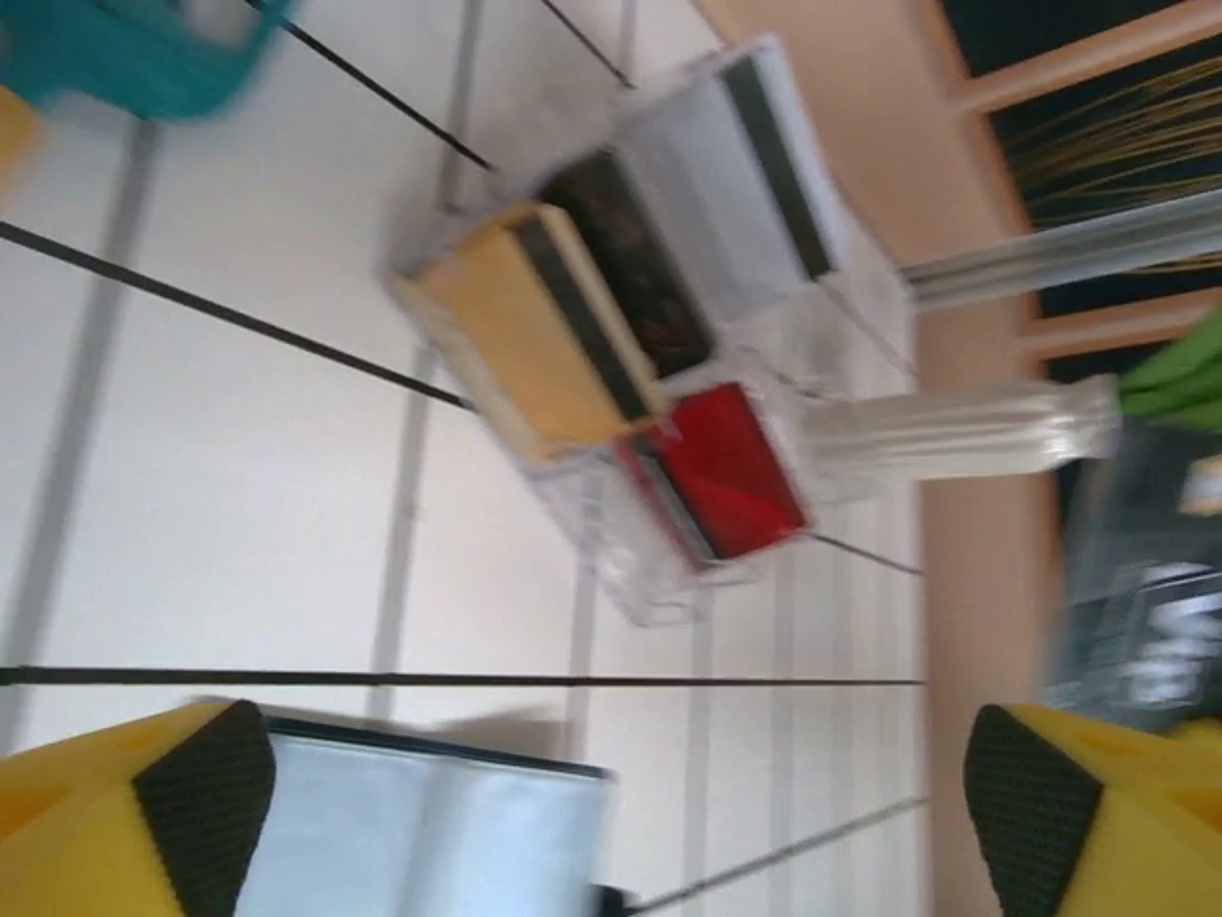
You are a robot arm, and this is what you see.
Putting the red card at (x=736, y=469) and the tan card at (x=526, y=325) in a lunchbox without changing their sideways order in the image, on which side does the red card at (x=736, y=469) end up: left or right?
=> Right.
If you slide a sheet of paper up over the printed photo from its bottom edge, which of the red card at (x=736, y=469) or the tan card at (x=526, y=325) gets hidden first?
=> The red card.
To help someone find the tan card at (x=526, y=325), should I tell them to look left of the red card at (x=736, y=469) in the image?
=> Yes.
